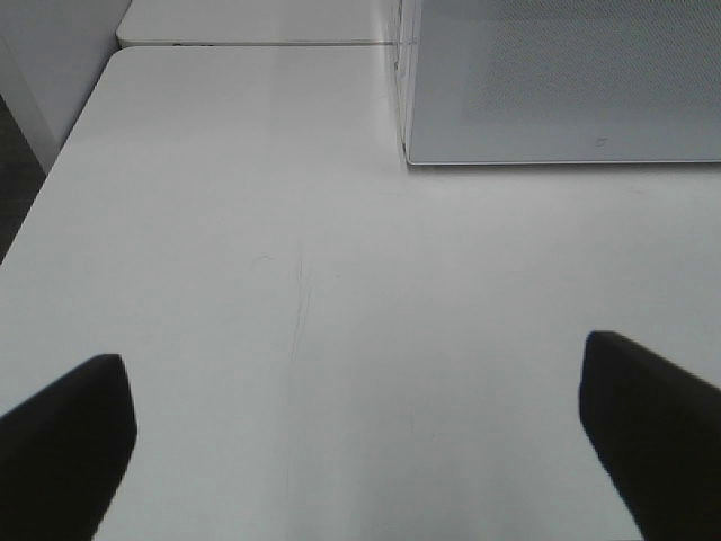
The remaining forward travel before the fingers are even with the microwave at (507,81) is thirty-eight centimetres.
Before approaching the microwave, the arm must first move thirteen centimetres to the right and four centimetres up.
